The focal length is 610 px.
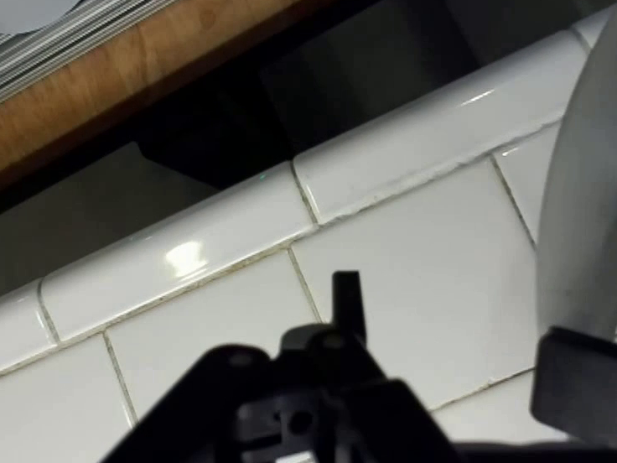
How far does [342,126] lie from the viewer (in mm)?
1180

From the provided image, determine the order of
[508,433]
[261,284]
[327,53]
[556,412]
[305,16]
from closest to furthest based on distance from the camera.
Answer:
[556,412] < [508,433] < [261,284] < [305,16] < [327,53]

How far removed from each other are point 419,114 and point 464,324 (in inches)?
4.21

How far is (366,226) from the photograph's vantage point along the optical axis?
31.1cm

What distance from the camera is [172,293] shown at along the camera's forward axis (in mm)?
329

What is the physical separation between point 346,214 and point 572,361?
0.617ft

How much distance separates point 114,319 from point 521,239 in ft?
0.709

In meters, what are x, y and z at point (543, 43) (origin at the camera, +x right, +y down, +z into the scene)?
(0.117, -0.094, 0.302)

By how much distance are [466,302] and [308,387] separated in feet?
0.649

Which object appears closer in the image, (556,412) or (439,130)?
(556,412)

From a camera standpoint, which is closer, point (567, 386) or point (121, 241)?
point (567, 386)

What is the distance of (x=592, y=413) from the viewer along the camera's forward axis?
4.95 inches

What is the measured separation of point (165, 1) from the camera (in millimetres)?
497

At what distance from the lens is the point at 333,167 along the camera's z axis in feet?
1.034

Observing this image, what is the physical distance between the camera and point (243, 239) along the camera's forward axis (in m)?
0.322

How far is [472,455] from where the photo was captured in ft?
0.303

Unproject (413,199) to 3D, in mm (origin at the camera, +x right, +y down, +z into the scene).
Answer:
(53, -16, 307)
